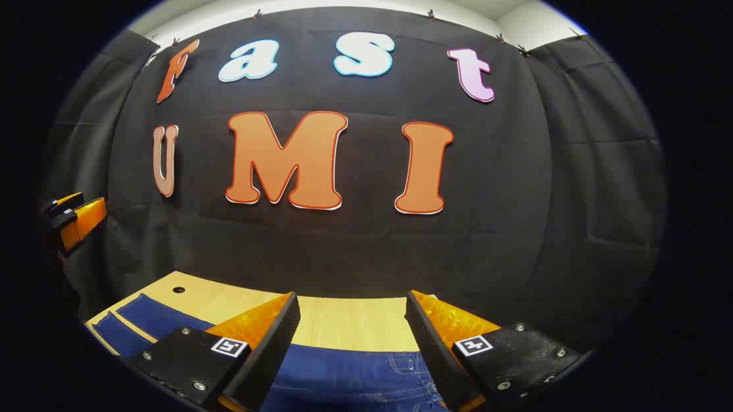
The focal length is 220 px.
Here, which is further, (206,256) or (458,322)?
(206,256)

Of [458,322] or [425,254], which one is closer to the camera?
[458,322]

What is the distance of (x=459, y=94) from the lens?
1.876ft

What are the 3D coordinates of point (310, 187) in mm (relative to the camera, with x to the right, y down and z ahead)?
(-158, -60, 585)

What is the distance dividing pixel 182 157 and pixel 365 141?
0.636 meters

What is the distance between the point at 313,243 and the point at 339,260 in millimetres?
104

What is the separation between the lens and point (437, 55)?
534 millimetres

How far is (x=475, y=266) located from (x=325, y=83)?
2.970ft

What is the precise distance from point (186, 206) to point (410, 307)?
31.18 inches

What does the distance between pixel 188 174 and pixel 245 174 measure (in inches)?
9.68

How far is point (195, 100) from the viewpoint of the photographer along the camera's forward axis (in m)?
0.495

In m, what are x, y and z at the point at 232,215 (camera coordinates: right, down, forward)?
(-0.427, 0.038, 0.582)

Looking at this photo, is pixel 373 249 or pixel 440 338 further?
pixel 373 249

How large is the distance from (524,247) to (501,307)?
0.306m

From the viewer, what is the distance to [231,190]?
0.558 metres

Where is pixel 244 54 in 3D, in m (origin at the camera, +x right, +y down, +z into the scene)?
(-0.428, -0.629, 0.482)

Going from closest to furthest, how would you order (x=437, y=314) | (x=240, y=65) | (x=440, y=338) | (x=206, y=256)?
1. (x=440, y=338)
2. (x=437, y=314)
3. (x=240, y=65)
4. (x=206, y=256)

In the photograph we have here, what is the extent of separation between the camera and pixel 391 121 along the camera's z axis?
0.576 metres

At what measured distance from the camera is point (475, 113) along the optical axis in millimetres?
590

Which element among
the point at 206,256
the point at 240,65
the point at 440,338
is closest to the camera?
the point at 440,338

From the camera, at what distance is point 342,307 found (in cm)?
65.8

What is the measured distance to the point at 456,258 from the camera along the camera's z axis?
711 mm

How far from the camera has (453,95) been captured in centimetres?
57.2
